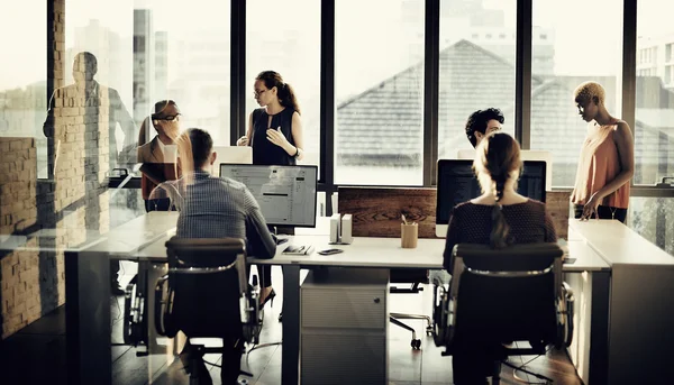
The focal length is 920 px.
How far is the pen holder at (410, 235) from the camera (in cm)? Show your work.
Opposite edges: (409, 223), (409, 248)
Physical size ≈ 13.4 cm
Size in pixels = 248 - 223 = 25 px
Depth = focal length * physical size / size in pixels = 920 * 13.4 / 25 = 493.1 cm
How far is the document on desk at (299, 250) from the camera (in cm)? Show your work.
Opposite edges: (283, 250), (312, 250)
Physical size ≈ 14.3 cm
Size in pixels = 312 - 283 = 29 px
Depth = focal length * physical size / size in pixels = 920 * 14.3 / 29 = 453.7 cm
